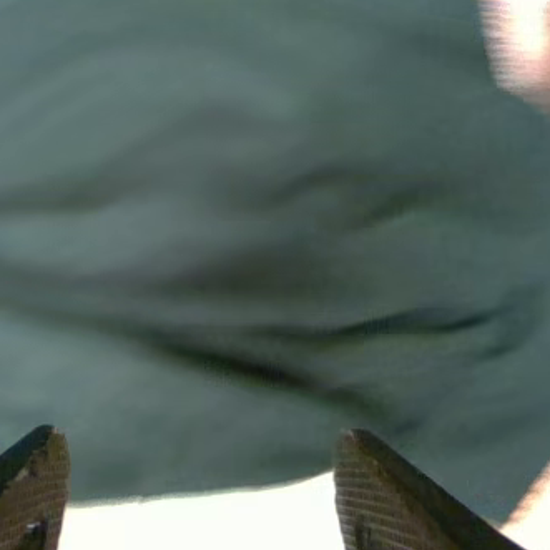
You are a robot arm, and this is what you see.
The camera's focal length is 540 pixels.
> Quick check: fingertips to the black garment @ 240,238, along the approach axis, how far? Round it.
18 centimetres
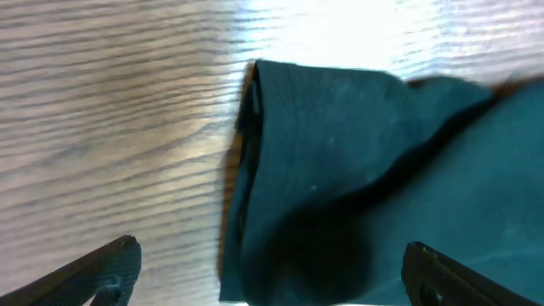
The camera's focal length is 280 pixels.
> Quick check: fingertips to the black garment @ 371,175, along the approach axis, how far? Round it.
7 centimetres
